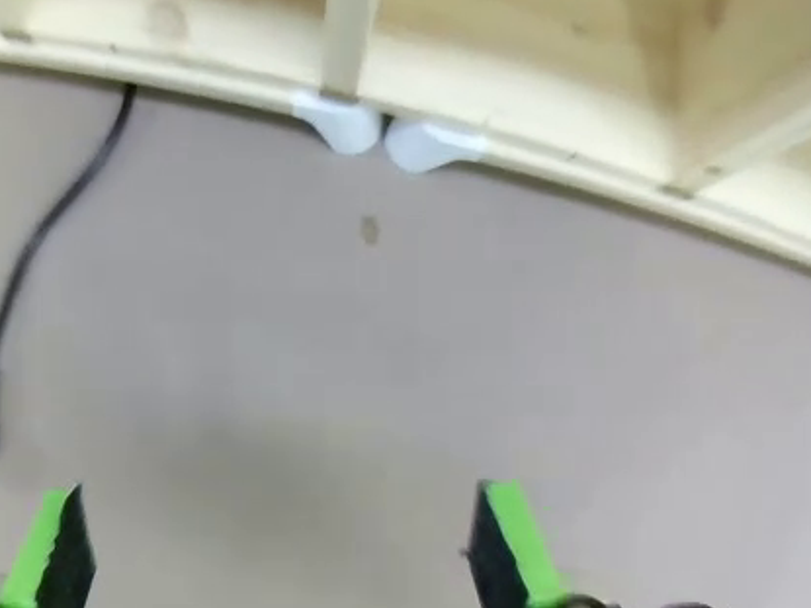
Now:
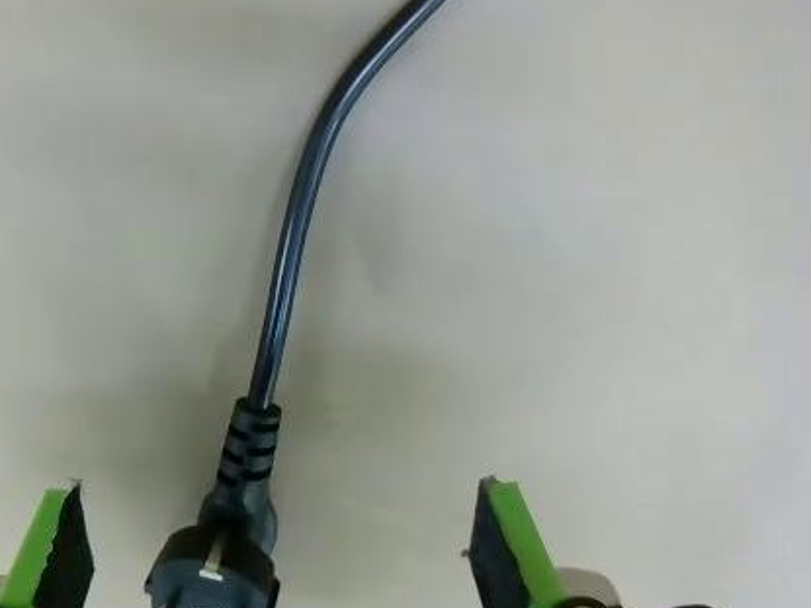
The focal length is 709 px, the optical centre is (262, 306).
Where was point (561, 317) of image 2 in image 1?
[130, 339]
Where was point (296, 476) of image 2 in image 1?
[9, 415]
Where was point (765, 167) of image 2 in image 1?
[245, 260]
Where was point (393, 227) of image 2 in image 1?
[52, 295]
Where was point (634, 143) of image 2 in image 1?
[163, 254]
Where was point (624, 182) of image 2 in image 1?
[159, 273]
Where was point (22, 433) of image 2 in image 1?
out of view
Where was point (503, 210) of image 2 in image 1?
[99, 287]
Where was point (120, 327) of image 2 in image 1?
out of view
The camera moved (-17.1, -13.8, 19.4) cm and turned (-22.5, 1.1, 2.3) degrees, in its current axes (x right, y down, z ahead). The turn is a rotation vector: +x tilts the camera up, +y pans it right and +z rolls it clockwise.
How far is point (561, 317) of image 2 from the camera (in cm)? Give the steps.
Match in image 1: (130, 339)
Lens distortion: too large to triangulate
Depth ≈ 18.7 cm
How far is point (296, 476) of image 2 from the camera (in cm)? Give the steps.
Match in image 1: (9, 415)
Lens distortion: too large to triangulate
Depth ≈ 20.4 cm
